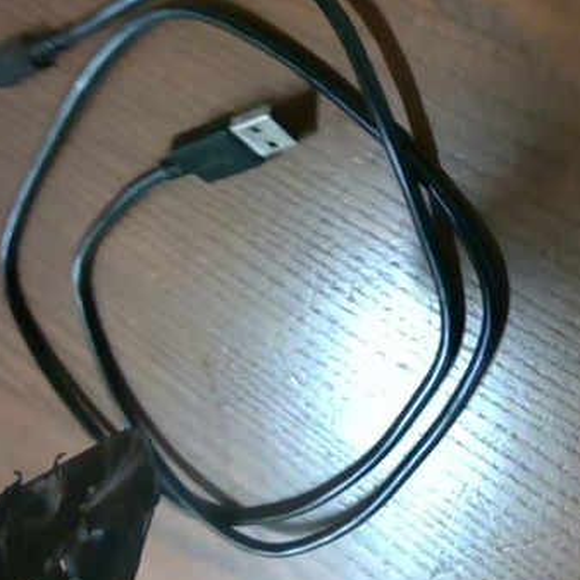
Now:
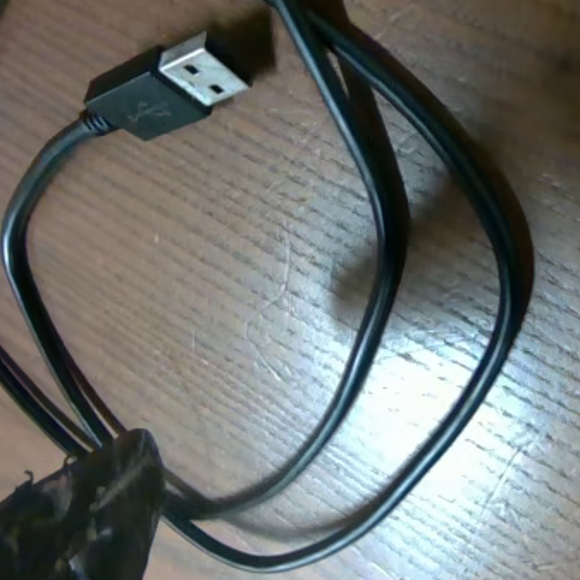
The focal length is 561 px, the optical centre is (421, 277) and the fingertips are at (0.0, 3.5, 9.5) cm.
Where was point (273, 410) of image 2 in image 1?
[288, 410]
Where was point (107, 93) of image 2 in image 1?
[187, 146]
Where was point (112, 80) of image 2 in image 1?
[191, 135]
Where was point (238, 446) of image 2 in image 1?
[254, 441]
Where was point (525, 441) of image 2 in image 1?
[495, 438]
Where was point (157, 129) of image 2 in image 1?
[218, 175]
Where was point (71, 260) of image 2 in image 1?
[128, 276]
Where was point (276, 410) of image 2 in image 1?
[291, 410]
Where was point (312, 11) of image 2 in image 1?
[359, 104]
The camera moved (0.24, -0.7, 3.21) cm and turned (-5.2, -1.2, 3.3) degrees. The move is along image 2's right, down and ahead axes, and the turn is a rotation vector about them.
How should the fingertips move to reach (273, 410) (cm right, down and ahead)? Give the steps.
Match in image 1: (288, 410)
Lens distortion: small
Corrected for the turn = (288, 410) rotated by (5.2, 1.2, -3.3) degrees = (309, 364)
Disparity in y = 364 − 410 = -46 px
Pixels from centre = 364 − 277 = 87 px
Depth = (focal length × move down − pixels from centre × move ahead) ÷ disparity = (561 × (-0.7) − 87 × 3.21) ÷ (-46) = (-392.7 − 279.27) ÷ (-46) = -671.97 ÷ (-46) = 14.6 cm
Right of the camera = (x − centre x) × depth ÷ focal length = (273 − 421) × 14.6 ÷ 561 = -3.9 cm
Down from the camera = (y − centre y) × depth ÷ focal length = (410 − 277) × 14.6 ÷ 561 = 3.5 cm
From the fingertips = (right, down, depth) − fingertips = (-3.9, 3.5, 14.6) − (0.0, 3.5, 9.5) = (-3.9, 0.0, 5.1) cm
Between the fingers? no
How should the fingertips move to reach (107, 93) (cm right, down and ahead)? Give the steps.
Match in image 1: (187, 146)
Lens distortion: small
Corrected for the turn = (187, 146) rotated by (5.2, 1.2, -3.3) degrees = (186, 106)
Disparity in x = 186 − 107 = 79 px
Pixels from centre = 186 − 421 = -235 px
Depth = (focal length × move right − pixels from centre × move ahead) ÷ disparity = (561 × 0.24 − (-235) × 3.21) ÷ 79 = (134.64 − (-754.35)) ÷ 79 = 888.99 ÷ 79 = 11.3 cm
Right of the camera = (x − centre x) × depth ÷ focal length = (107 − 421) × 11.3 ÷ 561 = -6.3 cm
Down from the camera = (y − centre y) × depth ÷ focal length = (93 − 277) × 11.3 ÷ 561 = -3.7 cm
From the fingertips = (right, down, depth) − fingertips = (-6.3, -3.7, 11.3) − (0.0, 3.5, 9.5) = (-6.3, -7.2, 1.8) cm
Between the fingers? no
